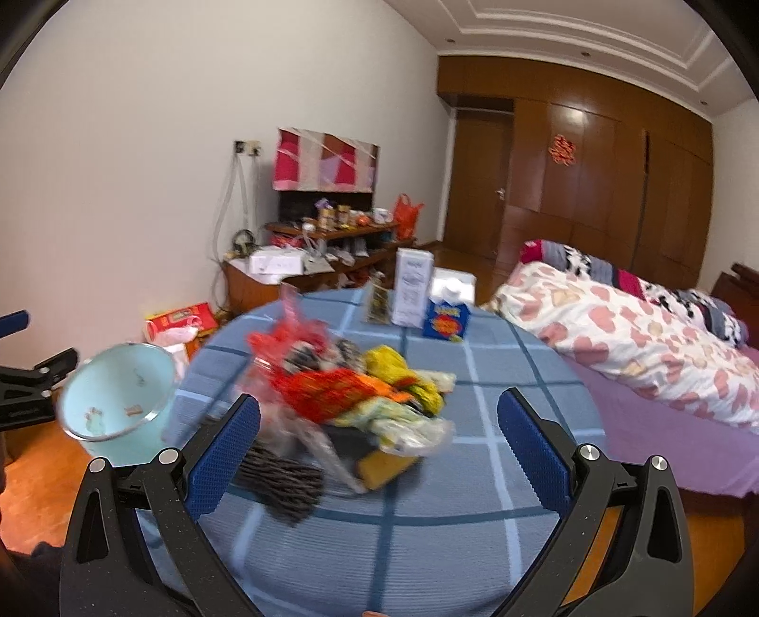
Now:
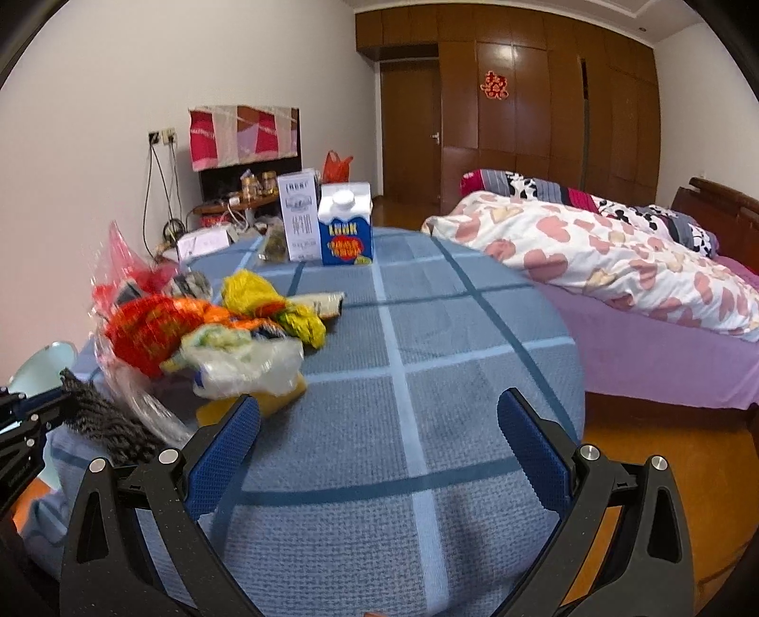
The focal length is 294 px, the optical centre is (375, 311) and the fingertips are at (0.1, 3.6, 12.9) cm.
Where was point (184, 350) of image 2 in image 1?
[366, 417]
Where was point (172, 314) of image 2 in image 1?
[356, 386]
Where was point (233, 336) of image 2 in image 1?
[402, 410]
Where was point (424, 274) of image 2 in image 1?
[505, 361]
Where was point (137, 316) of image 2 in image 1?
[327, 384]
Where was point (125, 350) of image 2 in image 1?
[305, 405]
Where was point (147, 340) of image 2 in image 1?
[329, 402]
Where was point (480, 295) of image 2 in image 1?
[546, 387]
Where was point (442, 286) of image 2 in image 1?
[519, 375]
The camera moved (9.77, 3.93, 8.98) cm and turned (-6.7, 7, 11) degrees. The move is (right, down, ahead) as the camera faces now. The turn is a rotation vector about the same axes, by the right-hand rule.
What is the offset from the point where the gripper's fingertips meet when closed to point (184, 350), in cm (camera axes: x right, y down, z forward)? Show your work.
In image 1: (366, 417)
Lens distortion: too large to triangulate
Depth by eye ≈ 15.7 cm
Right of the camera ≈ -12.1 cm
Down from the camera ≈ 2.5 cm
Offset = (right, down, depth) - fingertips = (-12.1, 2.5, 15.7) - (0.1, 3.6, 12.9) = (-12.2, -1.1, 2.8) cm
Between the fingers? no
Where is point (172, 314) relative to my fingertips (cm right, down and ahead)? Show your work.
In image 1: (356, 386)
Lens distortion: too large to triangulate
Depth by eye ≈ 16.2 cm
Right of the camera ≈ -13.5 cm
Down from the camera ≈ 0.2 cm
Offset = (right, down, depth) - fingertips = (-13.5, 0.2, 16.2) - (0.1, 3.6, 12.9) = (-13.6, -3.4, 3.3) cm
Between the fingers? no
